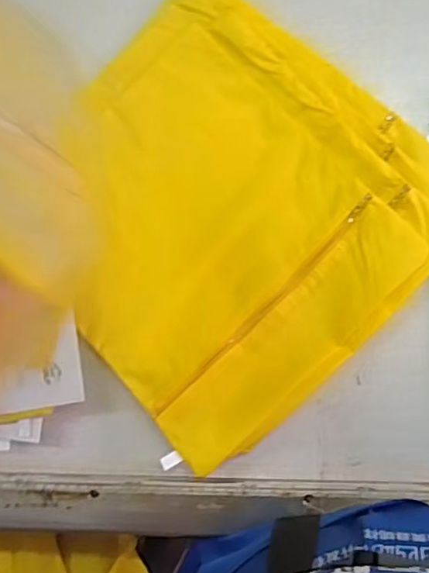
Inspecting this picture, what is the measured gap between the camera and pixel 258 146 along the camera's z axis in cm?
49.0

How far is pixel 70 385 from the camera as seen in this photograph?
0.49 metres

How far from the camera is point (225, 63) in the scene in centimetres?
49.3

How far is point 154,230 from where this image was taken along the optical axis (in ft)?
1.63

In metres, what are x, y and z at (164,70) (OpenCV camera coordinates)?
(-0.044, -0.195, 0.502)

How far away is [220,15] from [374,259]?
0.839 feet

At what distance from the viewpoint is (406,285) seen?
1.457 feet

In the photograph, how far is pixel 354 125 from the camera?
1.504 ft

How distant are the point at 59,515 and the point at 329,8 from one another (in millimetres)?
510

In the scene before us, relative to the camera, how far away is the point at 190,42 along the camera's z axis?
1.630ft

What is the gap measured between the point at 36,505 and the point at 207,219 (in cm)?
29.2

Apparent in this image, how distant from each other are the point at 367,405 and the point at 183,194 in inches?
9.54

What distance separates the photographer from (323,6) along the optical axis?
1.617ft

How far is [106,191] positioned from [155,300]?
0.11m

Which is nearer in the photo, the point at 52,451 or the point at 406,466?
the point at 406,466

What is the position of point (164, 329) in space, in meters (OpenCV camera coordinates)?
(-0.041, 0.036, 0.485)

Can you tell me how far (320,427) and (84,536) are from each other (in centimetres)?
62.5

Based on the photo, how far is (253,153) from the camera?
0.49 m

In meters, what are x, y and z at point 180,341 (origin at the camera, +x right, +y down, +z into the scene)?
(-0.028, 0.046, 0.482)
